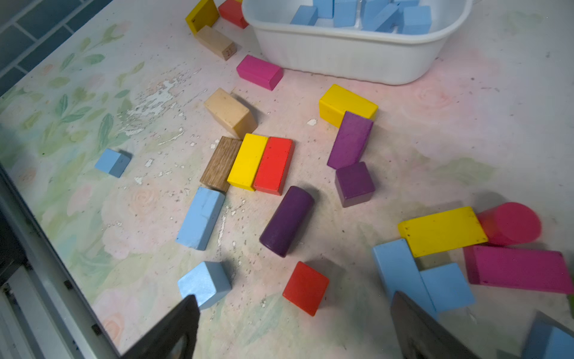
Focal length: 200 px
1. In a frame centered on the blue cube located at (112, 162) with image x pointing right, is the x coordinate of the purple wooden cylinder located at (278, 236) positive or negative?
positive
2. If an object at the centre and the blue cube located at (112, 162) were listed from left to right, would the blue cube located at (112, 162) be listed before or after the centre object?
before
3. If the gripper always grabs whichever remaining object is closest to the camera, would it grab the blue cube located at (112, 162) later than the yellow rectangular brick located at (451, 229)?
yes
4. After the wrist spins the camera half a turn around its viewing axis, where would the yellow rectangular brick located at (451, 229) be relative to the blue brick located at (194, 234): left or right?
left
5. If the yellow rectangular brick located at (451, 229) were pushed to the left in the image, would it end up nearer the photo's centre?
yes
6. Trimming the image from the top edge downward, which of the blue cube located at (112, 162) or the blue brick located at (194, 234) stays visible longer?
the blue brick
